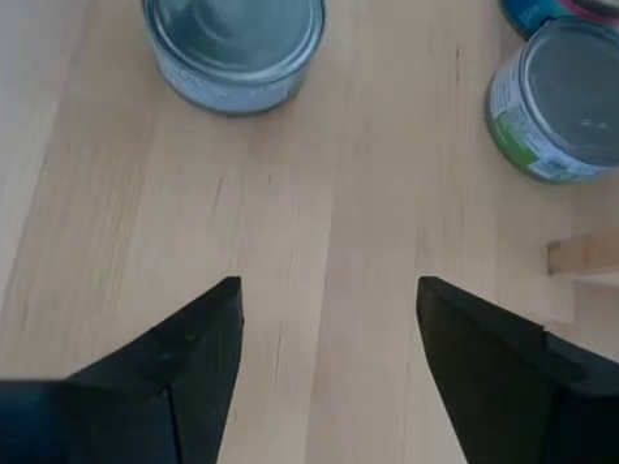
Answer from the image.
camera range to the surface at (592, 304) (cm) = 24.2
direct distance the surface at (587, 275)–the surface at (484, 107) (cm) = 10.9
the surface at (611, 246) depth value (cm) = 20.1
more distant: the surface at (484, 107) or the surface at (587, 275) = surface at (484, 107)
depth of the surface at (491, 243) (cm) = 23.6
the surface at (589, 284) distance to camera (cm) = 24.4
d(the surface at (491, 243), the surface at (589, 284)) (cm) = 6.3
